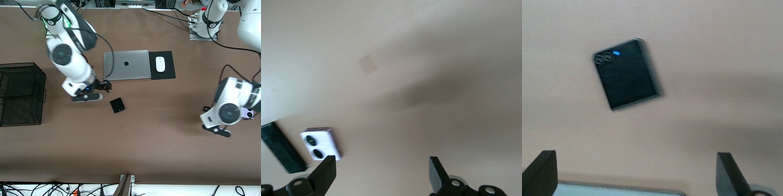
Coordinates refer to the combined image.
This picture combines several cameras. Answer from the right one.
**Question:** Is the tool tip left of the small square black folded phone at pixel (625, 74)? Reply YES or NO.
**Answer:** NO

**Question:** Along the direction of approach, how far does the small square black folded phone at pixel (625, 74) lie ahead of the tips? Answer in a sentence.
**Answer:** Measured along the approach axis, the fingertips are short of the small square black folded phone at pixel (625, 74) by 0.203 metres.

